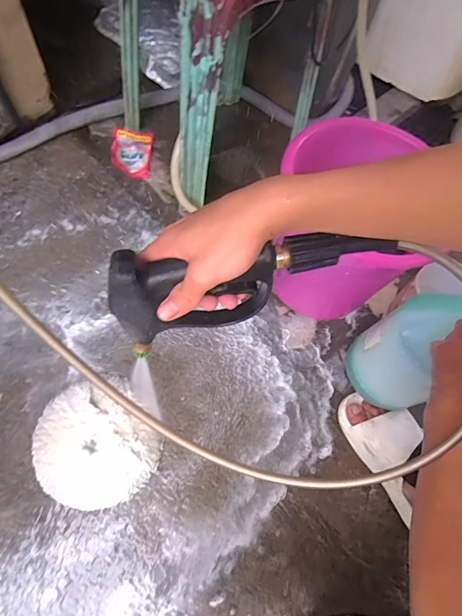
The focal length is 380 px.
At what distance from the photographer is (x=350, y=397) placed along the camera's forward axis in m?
0.696

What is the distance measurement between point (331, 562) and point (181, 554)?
25.0 cm

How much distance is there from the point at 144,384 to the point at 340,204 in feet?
1.792

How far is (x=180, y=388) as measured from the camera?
0.714 meters

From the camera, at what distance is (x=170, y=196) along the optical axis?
0.904 metres

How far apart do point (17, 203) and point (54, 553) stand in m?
0.725

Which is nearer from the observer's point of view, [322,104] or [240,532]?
[240,532]

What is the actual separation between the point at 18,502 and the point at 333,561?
1.778 ft

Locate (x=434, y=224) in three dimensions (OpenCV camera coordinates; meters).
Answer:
(0.137, -0.056, 0.257)

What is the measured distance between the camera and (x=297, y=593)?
59.7 centimetres

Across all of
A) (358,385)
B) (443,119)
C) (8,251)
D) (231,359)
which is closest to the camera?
(358,385)

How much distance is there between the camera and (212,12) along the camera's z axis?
572mm

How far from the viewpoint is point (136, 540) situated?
620mm

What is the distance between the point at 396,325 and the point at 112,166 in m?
0.727

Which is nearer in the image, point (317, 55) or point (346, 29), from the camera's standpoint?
point (317, 55)

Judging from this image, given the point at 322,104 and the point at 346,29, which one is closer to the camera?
the point at 346,29

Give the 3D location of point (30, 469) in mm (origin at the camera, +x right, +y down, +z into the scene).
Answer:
(-352, 284, 662)

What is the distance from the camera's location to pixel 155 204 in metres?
0.894

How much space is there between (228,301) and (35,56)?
882mm

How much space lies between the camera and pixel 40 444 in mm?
652

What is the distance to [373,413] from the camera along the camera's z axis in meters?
0.681

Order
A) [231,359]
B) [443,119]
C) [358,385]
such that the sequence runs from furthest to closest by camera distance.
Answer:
[443,119], [231,359], [358,385]

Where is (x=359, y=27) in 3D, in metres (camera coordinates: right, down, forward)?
(0.279, -0.604, 0.849)
